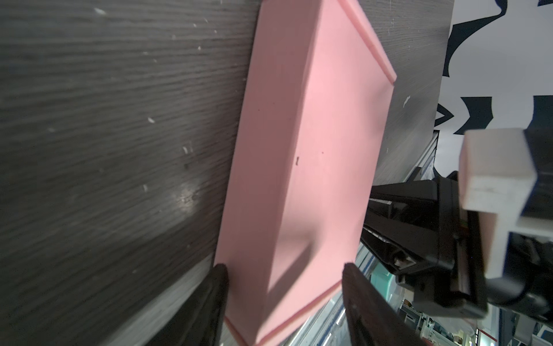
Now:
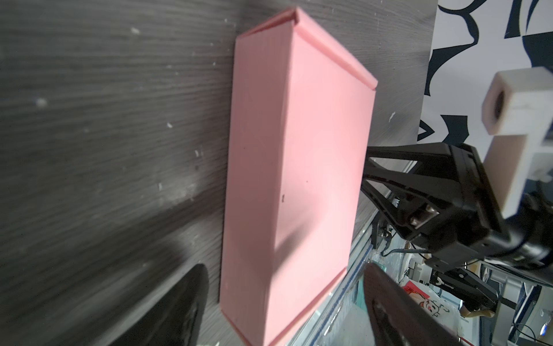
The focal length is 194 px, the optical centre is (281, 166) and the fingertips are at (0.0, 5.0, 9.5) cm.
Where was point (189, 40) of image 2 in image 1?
[167, 21]
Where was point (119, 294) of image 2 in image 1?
[107, 304]
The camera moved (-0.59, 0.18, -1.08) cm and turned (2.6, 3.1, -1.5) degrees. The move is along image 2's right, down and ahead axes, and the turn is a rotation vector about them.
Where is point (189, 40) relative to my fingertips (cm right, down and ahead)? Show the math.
Same point in image 1: (167, 21)
Lens distortion: small
With the camera's turn undone = (167, 21) rotated by (-2.6, -3.1, 1.5) degrees = (160, 27)
Parallax in x = 160 − 189 = -29 px
Pixels from centre = 160 − 281 = -121 px
Depth = (focal length × move right − pixels from centre × move ahead) ÷ parallax = (194 × (-0.59) − (-121) × (-1.08)) ÷ (-29) = (-114.46 − 130.68) ÷ (-29) = -245.14 ÷ (-29) = 8.5 cm
Right of the camera ≈ -4.1 cm
Down from the camera ≈ -5.2 cm
From the fingertips = (right, down, depth) − fingertips = (-4.1, -5.2, 8.5) − (0.0, 5.0, 9.5) = (-4.1, -10.2, -1.0) cm
Between the fingers? no
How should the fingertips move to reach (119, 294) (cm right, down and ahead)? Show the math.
Same point in image 1: (107, 304)
Lens distortion: small
With the camera's turn undone = (107, 304) rotated by (-2.6, -3.1, 1.5) degrees = (76, 321)
Parallax in x = 76 − 119 = -43 px
Pixels from centre = 76 − 281 = -205 px
Depth = (focal length × move right − pixels from centre × move ahead) ÷ parallax = (194 × (-0.59) − (-205) × (-1.08)) ÷ (-43) = (-114.46 − 221.4) ÷ (-43) = -335.86 ÷ (-43) = 7.8 cm
Right of the camera ≈ -6.6 cm
Down from the camera ≈ 4.8 cm
From the fingertips = (right, down, depth) − fingertips = (-6.6, 4.8, 7.8) − (0.0, 5.0, 9.5) = (-6.6, -0.2, -1.7) cm
Between the fingers? no
